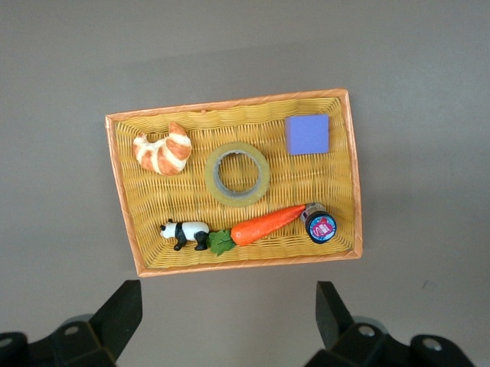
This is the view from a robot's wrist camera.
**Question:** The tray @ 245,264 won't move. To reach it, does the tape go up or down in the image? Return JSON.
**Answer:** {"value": "down"}

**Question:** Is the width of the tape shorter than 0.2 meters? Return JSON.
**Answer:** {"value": true}

